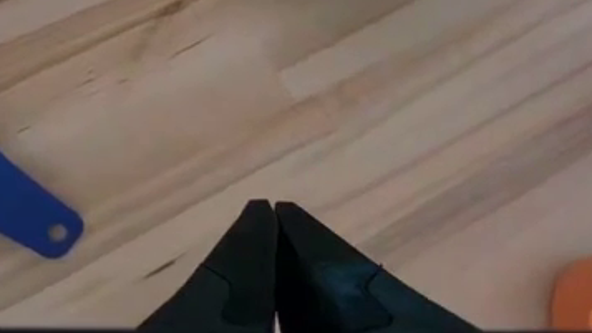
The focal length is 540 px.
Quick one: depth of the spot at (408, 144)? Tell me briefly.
Close to 34.6 cm.
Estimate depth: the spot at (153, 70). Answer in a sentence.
The camera is 31.7 cm from the spot at (153, 70).
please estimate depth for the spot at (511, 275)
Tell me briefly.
Around 34.8 cm.
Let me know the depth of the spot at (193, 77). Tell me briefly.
Somewhere near 32.2 cm.
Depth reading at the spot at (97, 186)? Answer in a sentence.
It's roughly 30.0 cm from the lens.
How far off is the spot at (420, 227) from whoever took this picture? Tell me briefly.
Around 34.0 cm.
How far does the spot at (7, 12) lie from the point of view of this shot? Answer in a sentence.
That's 30.3 cm.
